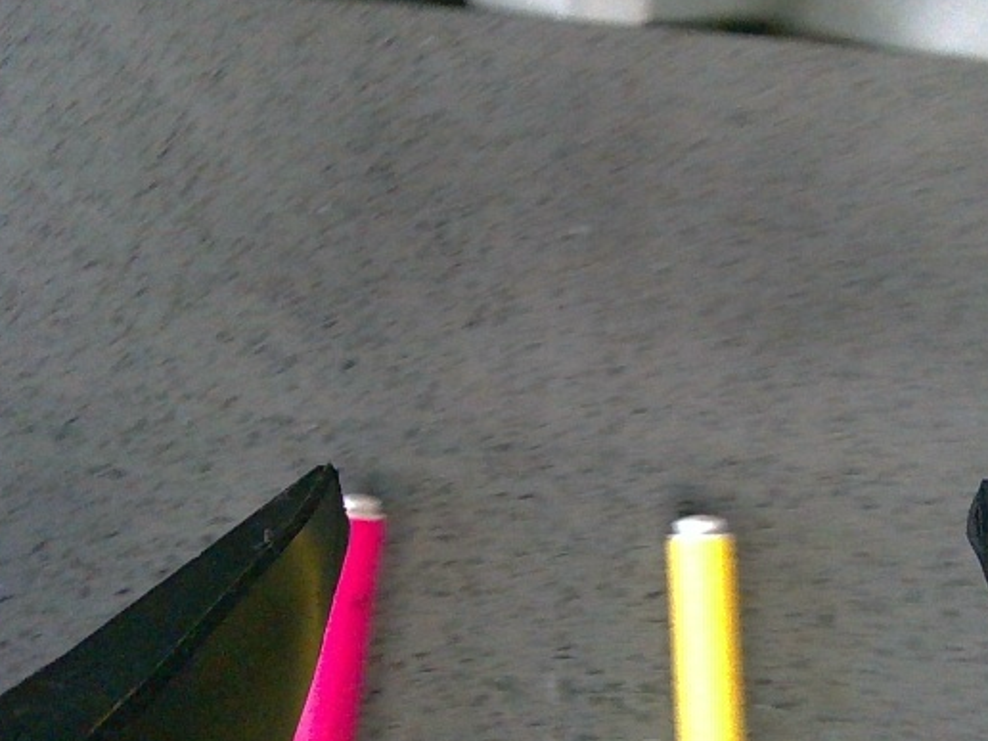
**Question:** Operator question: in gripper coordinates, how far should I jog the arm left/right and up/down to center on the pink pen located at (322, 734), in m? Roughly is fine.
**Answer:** left by 0.07 m; down by 0.11 m

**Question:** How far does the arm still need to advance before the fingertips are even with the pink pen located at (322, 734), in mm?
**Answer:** 36 mm

